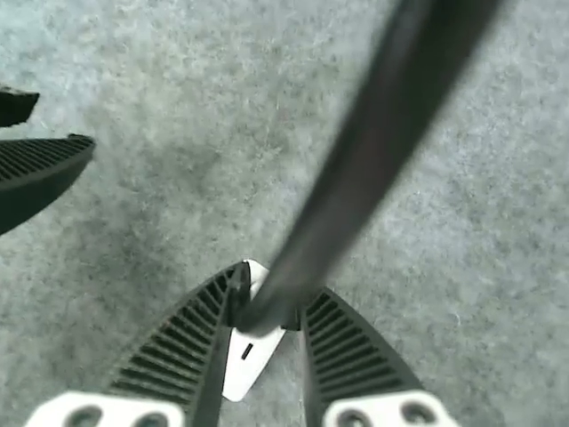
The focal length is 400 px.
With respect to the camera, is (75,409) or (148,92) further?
(148,92)

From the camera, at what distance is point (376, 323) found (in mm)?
176

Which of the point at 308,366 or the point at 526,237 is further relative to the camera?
the point at 526,237

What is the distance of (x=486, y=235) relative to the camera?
185 millimetres

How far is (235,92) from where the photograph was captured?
20.0 cm

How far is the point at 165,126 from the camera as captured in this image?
0.195m

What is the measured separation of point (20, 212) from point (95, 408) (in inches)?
3.13

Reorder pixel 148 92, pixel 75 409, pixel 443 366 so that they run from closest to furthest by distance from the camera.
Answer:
1. pixel 75 409
2. pixel 443 366
3. pixel 148 92

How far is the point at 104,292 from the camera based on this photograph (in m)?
0.178

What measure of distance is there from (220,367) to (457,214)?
0.443ft

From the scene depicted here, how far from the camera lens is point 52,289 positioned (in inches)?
7.01

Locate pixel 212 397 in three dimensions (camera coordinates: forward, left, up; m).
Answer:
(0.088, 0.018, -0.040)

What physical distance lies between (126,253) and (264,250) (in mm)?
62

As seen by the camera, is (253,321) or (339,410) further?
(253,321)

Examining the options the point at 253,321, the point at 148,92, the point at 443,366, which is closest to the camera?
the point at 253,321

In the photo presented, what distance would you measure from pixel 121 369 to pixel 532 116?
8.19 inches

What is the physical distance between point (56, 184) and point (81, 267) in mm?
59

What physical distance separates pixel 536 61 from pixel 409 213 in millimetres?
106

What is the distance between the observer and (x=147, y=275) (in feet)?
0.589

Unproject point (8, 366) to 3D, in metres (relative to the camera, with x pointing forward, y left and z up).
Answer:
(0.171, 0.122, -0.065)

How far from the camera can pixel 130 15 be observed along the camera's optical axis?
0.687ft

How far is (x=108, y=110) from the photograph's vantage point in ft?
0.646

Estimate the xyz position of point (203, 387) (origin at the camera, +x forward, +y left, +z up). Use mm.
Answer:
(81, 18, -35)
